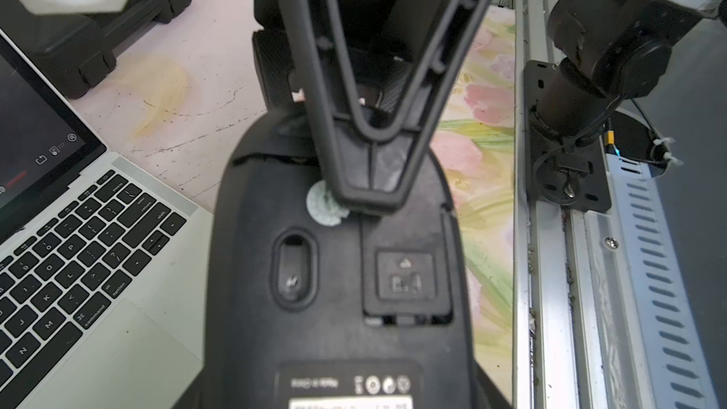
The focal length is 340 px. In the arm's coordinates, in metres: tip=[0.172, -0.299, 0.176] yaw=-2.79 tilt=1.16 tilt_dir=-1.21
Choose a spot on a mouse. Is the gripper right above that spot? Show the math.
Mouse: pixel (330, 295)
Going straight down, the gripper lands at: (338, 361)
Error right in the image ≈ -0.001 m
Error up in the image ≈ 0.004 m
Image right, in the arm's axes = (cos(yaw), sin(yaw)) = (cos(-2.79), sin(-2.79)) = (-0.939, -0.344)
Image up, in the arm's axes = (-sin(yaw), cos(yaw)) = (0.344, -0.939)
Move = error right × image right + error up × image up = -0.001 × (-0.939, -0.344) + 0.004 × (0.344, -0.939) = (0.002, -0.003) m
New position = tip + move = (0.172, -0.299) + (0.002, -0.003) = (0.174, -0.302) m
Length of the move = √(0.002² + (-0.003)²) = 0.004 m
Lined up (within 0.02 m)? 0.004 < 0.02, so yes
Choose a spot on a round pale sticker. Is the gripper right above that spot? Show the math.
Round pale sticker: pixel (324, 202)
Going straight down, the gripper lands at: (338, 361)
Error right in the image ≈ -0.002 m
Error up in the image ≈ 0.021 m
Image right, in the arm's axes = (cos(yaw), sin(yaw)) = (cos(-2.79), sin(-2.79)) = (-0.939, -0.344)
Image up, in the arm's axes = (-sin(yaw), cos(yaw)) = (0.344, -0.939)
Move = error right × image right + error up × image up = -0.002 × (-0.939, -0.344) + 0.021 × (0.344, -0.939) = (0.009, -0.019) m
New position = tip + move = (0.172, -0.299) + (0.009, -0.019) = (0.181, -0.318) m
Length of the move = √(0.009² + (-0.019)²) = 0.021 m
Lined up (within 0.02 m)? 0.021 ≥ 0.02, so no
